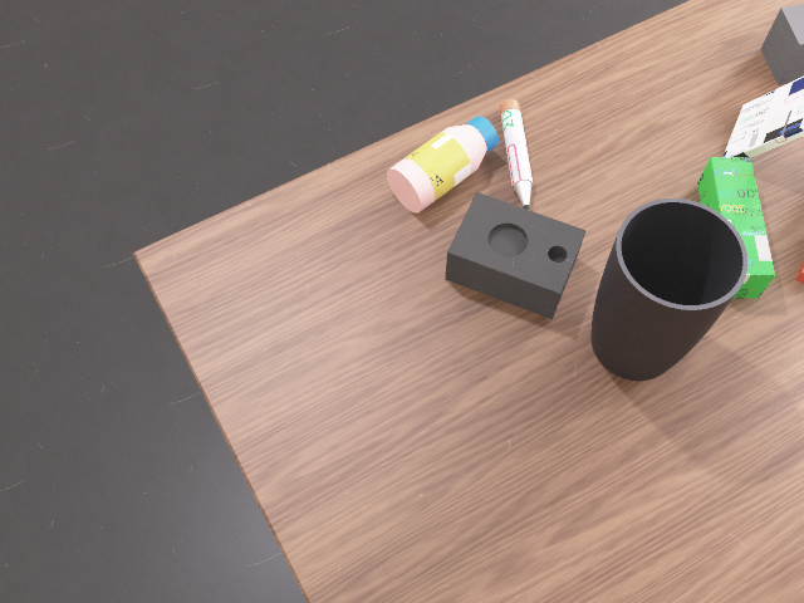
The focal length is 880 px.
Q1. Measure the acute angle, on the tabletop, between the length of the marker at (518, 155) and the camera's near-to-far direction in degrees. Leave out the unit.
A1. 4

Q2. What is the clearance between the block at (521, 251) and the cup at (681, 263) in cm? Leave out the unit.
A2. 2.5

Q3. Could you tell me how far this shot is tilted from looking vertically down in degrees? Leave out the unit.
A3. 28

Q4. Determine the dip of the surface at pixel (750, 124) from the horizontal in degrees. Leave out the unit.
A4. 58

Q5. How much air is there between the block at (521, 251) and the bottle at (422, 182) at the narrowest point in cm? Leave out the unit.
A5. 2.7

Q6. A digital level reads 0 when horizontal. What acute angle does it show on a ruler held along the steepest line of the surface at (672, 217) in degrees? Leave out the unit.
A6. 90

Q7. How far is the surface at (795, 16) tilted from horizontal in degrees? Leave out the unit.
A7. 0

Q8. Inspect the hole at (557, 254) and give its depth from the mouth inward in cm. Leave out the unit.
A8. 1.1

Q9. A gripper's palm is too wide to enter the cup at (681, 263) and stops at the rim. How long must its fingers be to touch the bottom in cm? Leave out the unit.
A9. 12.5

